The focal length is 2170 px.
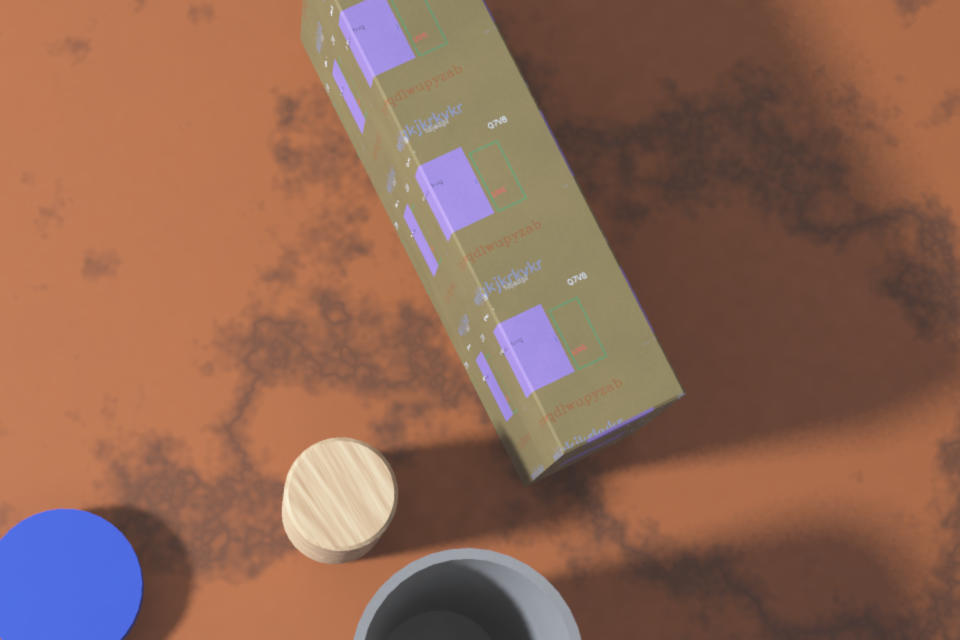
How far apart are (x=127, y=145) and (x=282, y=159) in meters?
0.05

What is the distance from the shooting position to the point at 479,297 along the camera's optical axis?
64.1 centimetres

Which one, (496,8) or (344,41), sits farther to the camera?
(496,8)

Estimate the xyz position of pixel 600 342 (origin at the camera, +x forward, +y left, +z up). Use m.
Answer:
(0.635, -0.035, -0.007)

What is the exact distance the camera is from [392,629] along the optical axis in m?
0.69

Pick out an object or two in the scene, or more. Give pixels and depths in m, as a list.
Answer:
- cylinder (338, 500): 0.653 m

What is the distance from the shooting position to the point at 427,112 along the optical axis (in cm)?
64.2

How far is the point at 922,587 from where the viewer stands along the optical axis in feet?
2.38

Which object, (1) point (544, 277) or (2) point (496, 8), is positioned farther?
(2) point (496, 8)

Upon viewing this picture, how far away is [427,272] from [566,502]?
3.53 inches

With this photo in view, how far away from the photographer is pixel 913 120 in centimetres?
75.6

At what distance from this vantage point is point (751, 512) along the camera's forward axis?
2.380 feet

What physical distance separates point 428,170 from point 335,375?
0.350 feet

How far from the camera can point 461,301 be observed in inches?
26.48

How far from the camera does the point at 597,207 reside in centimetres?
73.9

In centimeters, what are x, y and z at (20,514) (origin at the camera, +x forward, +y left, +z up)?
(70.1, 14.8, -6.3)

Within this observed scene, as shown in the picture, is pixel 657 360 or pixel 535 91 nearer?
pixel 657 360

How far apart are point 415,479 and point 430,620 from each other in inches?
1.84
